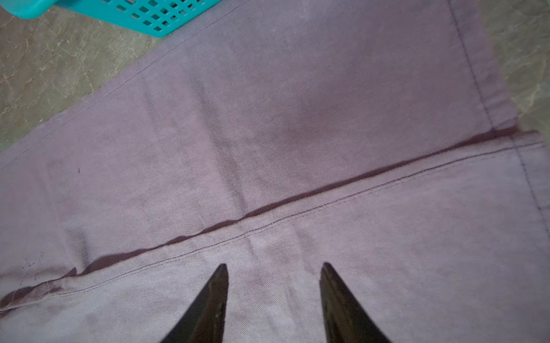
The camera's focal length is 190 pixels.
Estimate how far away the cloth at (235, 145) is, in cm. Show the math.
Physical span ≈ 20.5 cm
Edges: (193, 20), (259, 213)
Apparent span = sqrt((259 - 193)^2 + (213 - 20)^2) = 204 px
Distance = focal length * physical span / apparent span = 190 * 20.5 / 204 = 19.1 cm
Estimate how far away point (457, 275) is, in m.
0.157
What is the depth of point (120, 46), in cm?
23.5
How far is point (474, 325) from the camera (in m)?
0.155
